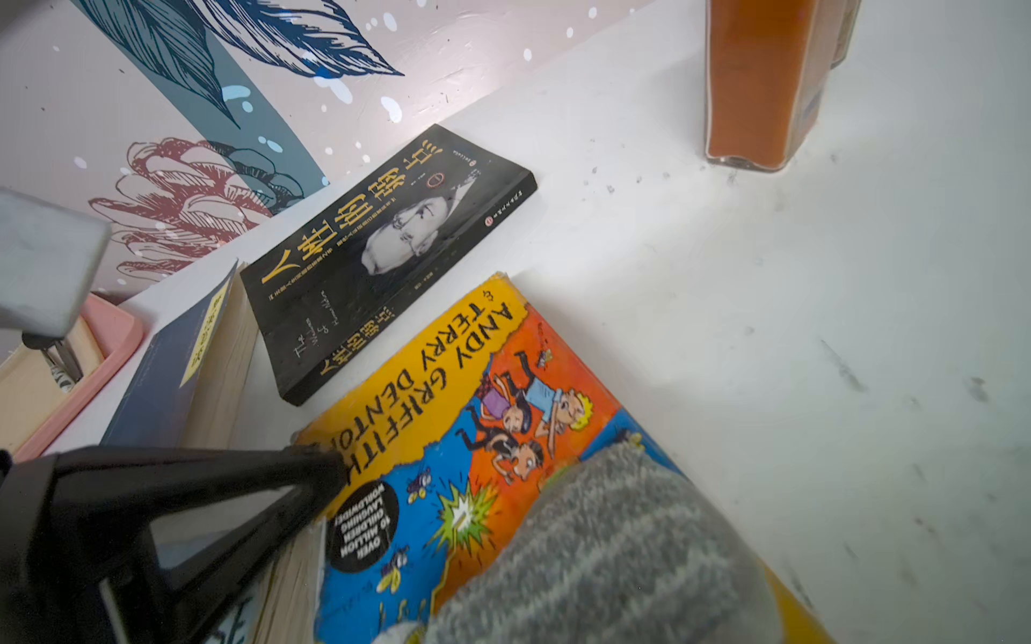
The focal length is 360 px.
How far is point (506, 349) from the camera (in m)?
0.144
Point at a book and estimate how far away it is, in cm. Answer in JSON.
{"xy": [349, 271], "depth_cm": 23.9}
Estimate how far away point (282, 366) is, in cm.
20.7
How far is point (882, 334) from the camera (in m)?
0.120
